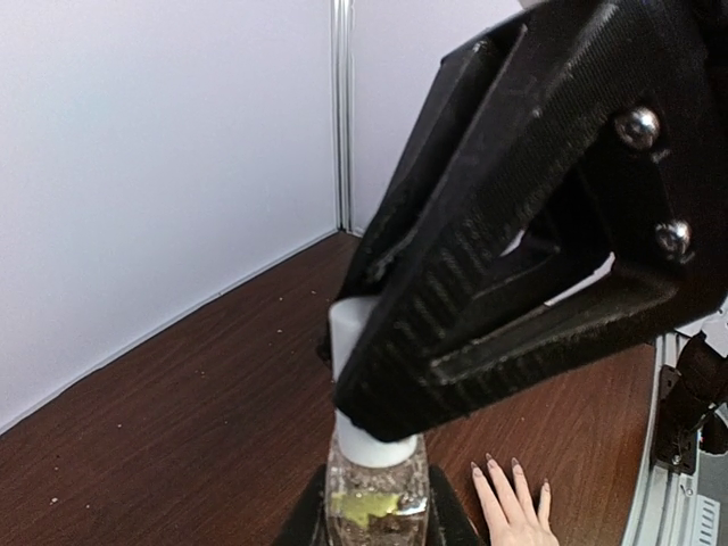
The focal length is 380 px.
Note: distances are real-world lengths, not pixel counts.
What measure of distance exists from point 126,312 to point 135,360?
0.082m

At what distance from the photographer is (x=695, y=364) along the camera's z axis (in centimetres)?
33.4

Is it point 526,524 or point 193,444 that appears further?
point 193,444

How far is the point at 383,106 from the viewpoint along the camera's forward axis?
728mm

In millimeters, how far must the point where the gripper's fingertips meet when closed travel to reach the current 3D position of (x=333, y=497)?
29

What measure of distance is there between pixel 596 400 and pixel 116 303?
2.397ft

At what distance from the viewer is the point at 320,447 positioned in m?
0.408

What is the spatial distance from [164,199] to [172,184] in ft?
0.089

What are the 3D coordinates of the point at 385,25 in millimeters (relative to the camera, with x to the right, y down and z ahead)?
(22, -515, 642)

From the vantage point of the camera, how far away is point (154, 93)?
461 mm

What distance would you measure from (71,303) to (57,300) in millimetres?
24

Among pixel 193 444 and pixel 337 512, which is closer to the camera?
pixel 337 512

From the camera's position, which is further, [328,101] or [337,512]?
[328,101]

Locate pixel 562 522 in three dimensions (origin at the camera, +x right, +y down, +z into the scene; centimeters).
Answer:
(19.7, 24.8, 31.3)

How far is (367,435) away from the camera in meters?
0.066

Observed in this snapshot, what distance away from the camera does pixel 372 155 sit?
0.796m

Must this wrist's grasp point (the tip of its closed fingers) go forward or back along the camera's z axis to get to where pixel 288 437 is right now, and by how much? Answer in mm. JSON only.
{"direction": "forward", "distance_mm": 325}

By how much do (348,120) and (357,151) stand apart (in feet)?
0.247

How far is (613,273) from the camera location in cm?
6.7

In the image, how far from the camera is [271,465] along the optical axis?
384 mm

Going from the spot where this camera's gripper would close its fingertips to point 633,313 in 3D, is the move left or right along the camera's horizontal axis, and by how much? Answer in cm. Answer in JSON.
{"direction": "right", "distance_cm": 4.4}

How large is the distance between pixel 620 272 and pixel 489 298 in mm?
28

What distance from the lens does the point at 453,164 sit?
54 mm

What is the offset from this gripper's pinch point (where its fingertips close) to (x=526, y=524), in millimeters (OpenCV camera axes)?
(144, 175, 202)

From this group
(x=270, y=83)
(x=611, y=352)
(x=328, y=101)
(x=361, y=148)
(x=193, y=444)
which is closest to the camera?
(x=611, y=352)

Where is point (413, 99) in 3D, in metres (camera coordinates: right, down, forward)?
(0.077, -0.360, 0.683)

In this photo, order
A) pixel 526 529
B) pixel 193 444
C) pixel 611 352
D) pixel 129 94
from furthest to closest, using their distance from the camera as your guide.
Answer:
pixel 129 94 > pixel 193 444 > pixel 526 529 > pixel 611 352
